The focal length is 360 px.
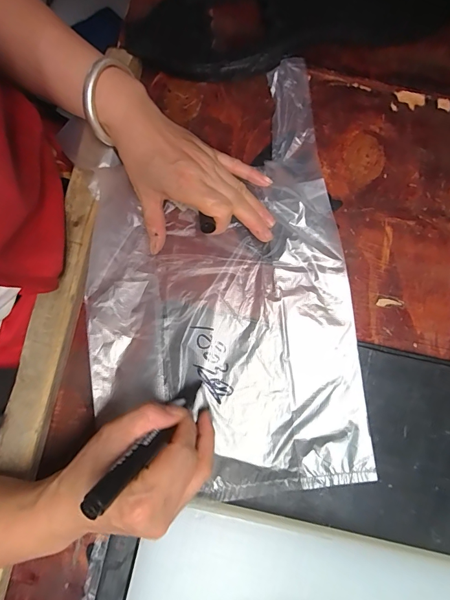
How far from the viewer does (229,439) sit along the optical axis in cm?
32.5

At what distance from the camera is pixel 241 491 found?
310 mm

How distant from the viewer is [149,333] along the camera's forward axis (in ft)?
1.089

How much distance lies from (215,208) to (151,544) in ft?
0.907

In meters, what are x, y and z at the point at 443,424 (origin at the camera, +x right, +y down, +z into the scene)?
(0.194, 0.110, 0.325)

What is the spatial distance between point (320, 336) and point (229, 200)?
5.78 inches

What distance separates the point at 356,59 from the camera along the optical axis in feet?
1.192

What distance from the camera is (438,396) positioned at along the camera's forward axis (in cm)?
32.7

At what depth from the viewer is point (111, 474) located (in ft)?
0.750

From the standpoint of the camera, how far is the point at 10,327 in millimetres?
364

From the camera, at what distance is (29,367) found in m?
0.314

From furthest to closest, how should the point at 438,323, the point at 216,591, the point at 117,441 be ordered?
the point at 438,323 → the point at 216,591 → the point at 117,441

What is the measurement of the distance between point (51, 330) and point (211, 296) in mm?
142

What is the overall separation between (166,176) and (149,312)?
0.121 meters

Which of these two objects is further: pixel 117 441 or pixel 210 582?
pixel 210 582

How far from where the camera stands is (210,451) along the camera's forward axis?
11.44 inches

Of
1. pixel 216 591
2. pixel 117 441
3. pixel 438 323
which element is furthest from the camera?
pixel 438 323

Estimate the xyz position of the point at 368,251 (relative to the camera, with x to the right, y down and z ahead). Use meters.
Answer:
(0.138, -0.047, 0.346)

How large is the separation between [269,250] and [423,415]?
202 mm

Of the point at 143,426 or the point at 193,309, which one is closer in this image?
the point at 143,426

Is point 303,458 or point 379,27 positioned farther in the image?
point 379,27

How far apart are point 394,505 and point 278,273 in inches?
8.86

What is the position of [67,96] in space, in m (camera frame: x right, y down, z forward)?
(-0.133, -0.172, 0.301)
